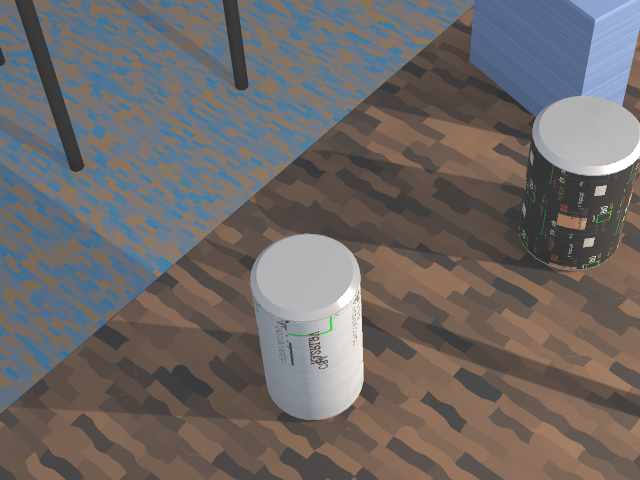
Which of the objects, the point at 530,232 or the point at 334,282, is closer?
the point at 334,282

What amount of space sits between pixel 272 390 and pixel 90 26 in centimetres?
185.4

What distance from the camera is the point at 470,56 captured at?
3.082 feet

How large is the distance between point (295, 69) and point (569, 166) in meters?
1.630

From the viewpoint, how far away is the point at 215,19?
2.421 m

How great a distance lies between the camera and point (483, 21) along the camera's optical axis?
0.897 metres

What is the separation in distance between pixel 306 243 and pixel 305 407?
116 mm

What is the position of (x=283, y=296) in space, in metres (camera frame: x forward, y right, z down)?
(0.647, -0.021, 0.033)

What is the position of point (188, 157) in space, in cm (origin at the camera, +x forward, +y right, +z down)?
(216.1, -25.8, -16.2)

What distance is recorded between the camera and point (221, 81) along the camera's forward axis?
229.4 cm

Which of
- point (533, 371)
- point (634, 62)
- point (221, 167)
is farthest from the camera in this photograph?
point (221, 167)

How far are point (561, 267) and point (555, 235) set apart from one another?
0.034 metres

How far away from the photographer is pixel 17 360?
73.97 inches

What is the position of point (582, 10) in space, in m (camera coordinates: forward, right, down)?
(0.785, 0.187, -0.163)

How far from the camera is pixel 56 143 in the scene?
2203 millimetres

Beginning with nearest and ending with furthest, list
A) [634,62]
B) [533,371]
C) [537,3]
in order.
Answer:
[533,371] < [537,3] < [634,62]

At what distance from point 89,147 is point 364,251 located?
146.8 cm

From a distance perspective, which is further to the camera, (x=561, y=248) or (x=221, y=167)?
(x=221, y=167)

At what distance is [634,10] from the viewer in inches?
31.36

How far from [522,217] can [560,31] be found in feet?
0.466

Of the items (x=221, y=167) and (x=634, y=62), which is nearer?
(x=634, y=62)

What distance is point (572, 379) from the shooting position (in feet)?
2.439

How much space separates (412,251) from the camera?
0.819 metres
